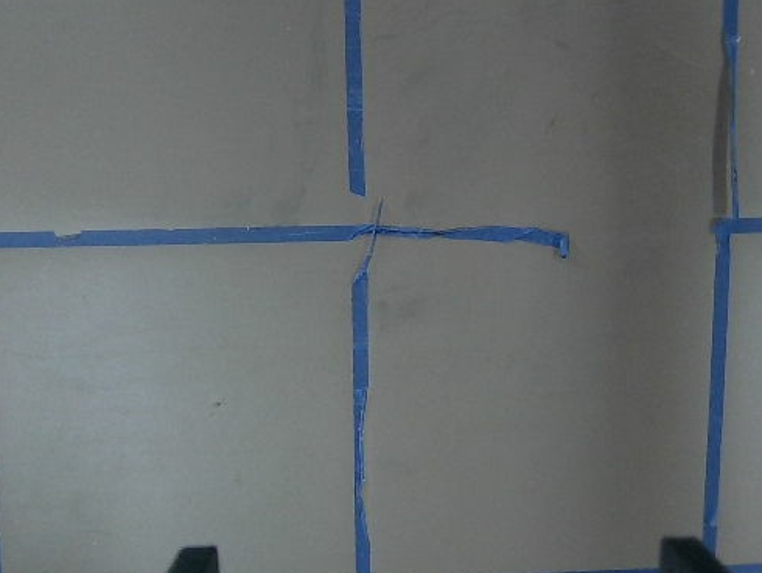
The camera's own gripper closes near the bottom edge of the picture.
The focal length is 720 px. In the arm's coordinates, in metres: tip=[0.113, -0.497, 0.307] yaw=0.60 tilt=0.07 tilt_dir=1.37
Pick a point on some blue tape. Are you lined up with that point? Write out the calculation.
Blue tape: at (352, 19)
Where the gripper would land: (380, 361)
Error right in the image: about -0.013 m
Error up in the image: about 0.213 m
Image right, in the arm's axes = (cos(yaw), sin(yaw)) = (cos(0.60), sin(0.60)) = (0.825, 0.565)
Image up, in the arm's axes = (-sin(yaw), cos(yaw)) = (-0.565, 0.825)
Move = error right * image right + error up * image up = -0.013 * (0.825, 0.565) + 0.213 * (-0.565, 0.825) = (-0.131, 0.168) m
Target = tip + move = (0.113, -0.497) + (-0.131, 0.168) = (-0.018, -0.329) m
Length of the move = sqrt((-0.131)^2 + 0.168^2) = 0.213 m
Lined up (within 0.02 m)? 0.213 >= 0.02, so no
